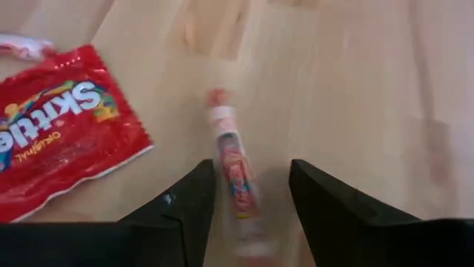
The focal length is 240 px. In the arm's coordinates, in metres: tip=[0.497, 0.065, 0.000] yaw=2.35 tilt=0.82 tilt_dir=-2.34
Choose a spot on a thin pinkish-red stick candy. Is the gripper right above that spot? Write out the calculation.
Thin pinkish-red stick candy: at (236, 174)
Going straight down, the gripper lands at: (259, 174)
Offset right in the picture ~ -0.011 m
Offset up in the picture ~ -0.001 m
Picture right, in the arm's axes = (cos(yaw), sin(yaw)) = (cos(2.35), sin(2.35)) = (-0.703, 0.711)
Picture up, in the arm's axes = (-sin(yaw), cos(yaw)) = (-0.711, -0.703)
Move = offset right * picture right + offset up * picture up = -0.011 * (-0.703, 0.711) + (-0.001) * (-0.711, -0.703) = (0.008, -0.007) m
Goal = tip + move = (0.497, 0.065) + (0.008, -0.007) = (0.505, 0.058) m
Distance to move = sqrt(0.008**2 + (-0.007)**2) = 0.011 m
Lined up (within 0.02 m)? 0.011 < 0.02, so yes
